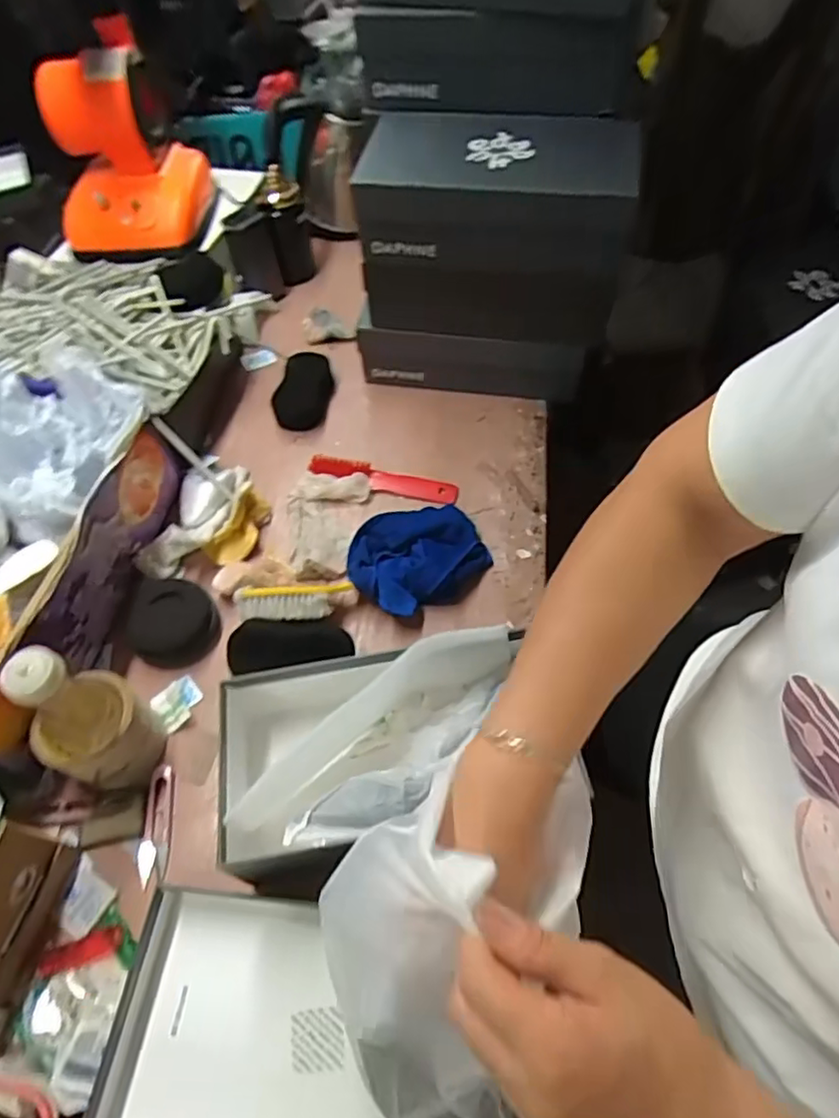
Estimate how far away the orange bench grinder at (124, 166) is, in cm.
87.3
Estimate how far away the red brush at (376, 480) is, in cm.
80.9
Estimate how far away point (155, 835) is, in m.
0.59
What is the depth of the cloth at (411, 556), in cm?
73.2
